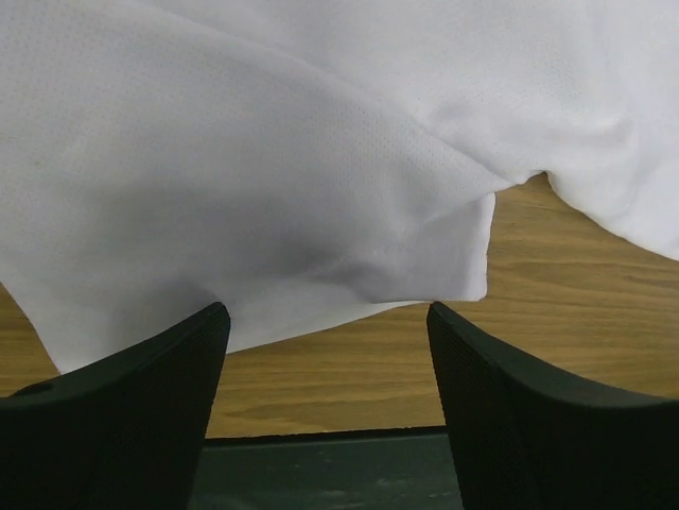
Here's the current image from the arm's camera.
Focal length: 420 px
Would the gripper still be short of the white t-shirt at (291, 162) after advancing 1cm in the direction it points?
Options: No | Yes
Yes
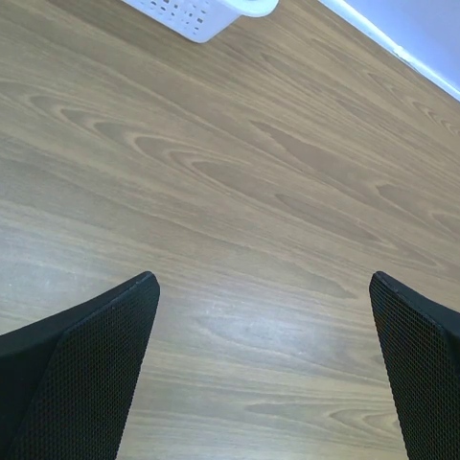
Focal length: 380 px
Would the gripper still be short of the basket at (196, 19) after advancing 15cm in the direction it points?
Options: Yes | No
Yes
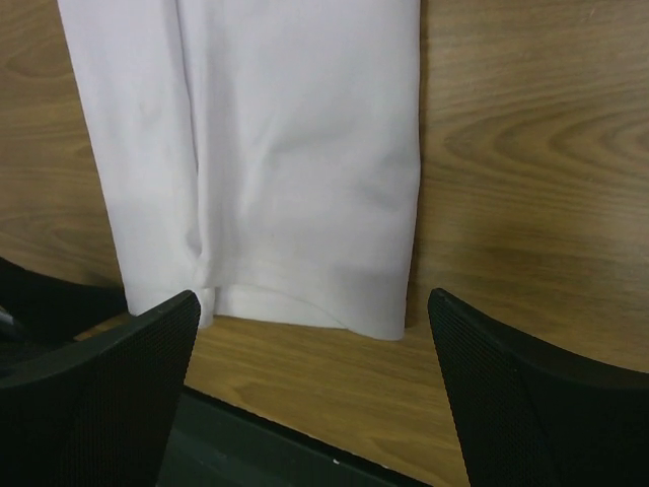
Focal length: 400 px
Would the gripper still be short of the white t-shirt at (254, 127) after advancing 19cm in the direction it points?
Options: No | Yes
No
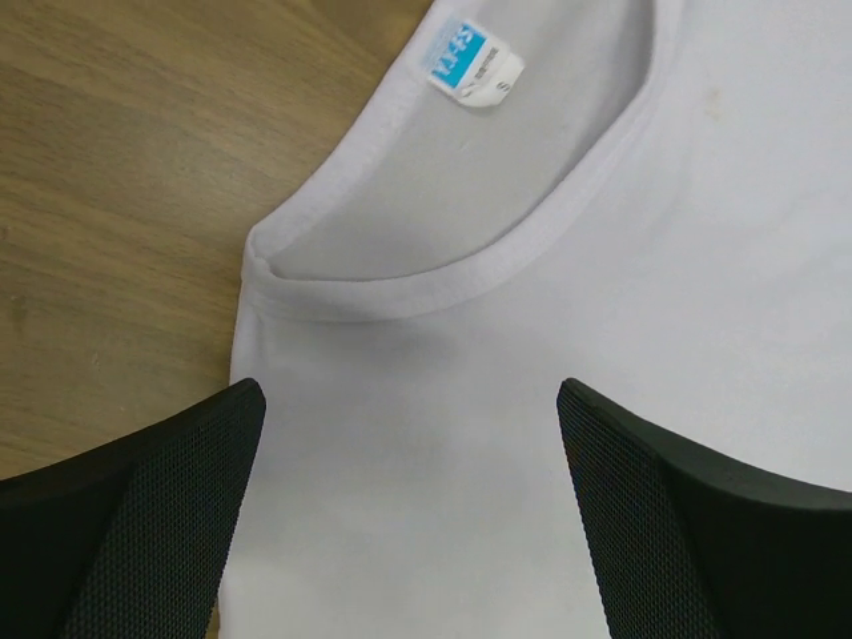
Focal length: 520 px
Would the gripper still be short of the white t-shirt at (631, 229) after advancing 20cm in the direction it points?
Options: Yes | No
No
